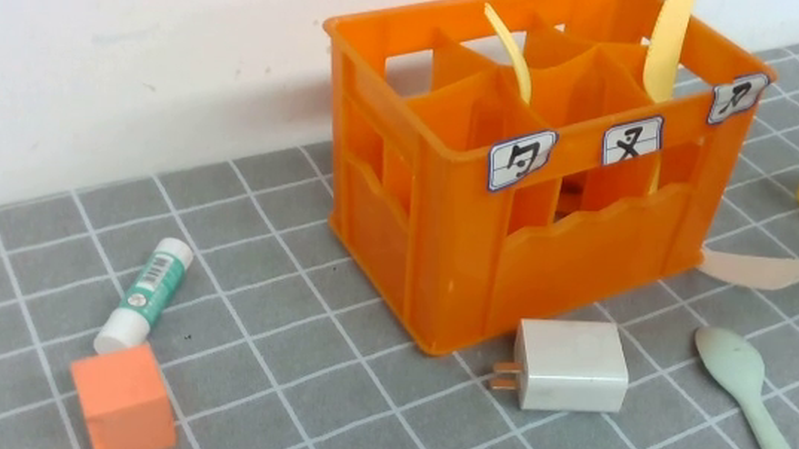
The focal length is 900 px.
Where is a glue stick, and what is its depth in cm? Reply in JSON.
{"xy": [130, 323], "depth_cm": 47.2}
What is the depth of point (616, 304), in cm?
54.5
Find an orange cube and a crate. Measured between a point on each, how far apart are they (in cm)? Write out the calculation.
Orange cube: at (122, 396), depth ≈ 41.3 cm
Crate: at (490, 210), depth ≈ 44.3 cm
Difference across the image ≈ 19.2 cm
Depth difference = 44.3 - 41.3 = 3.0 cm
Straight-line distance = √(difference across the image² + depth difference²) = √(19.2² + 3.0²) = 19.4 cm
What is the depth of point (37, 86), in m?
0.528
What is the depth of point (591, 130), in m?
0.441
